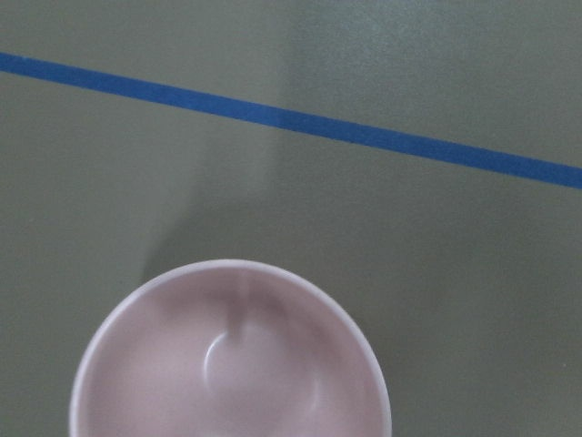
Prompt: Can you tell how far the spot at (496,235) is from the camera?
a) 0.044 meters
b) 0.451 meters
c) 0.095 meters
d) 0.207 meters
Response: d

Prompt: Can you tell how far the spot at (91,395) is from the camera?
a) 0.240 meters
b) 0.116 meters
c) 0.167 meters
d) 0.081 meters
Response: c

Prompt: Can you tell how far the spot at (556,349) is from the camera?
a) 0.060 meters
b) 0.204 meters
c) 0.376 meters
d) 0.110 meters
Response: b

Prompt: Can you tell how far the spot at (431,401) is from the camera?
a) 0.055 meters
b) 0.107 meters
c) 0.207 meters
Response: c

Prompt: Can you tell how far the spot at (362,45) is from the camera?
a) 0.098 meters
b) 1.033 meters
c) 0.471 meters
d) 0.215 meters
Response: d

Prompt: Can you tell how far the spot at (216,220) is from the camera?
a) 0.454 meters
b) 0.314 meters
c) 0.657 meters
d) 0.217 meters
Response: d

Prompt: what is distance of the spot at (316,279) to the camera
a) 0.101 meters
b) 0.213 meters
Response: b

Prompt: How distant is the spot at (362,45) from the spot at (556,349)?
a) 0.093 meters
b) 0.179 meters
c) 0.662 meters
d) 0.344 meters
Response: b

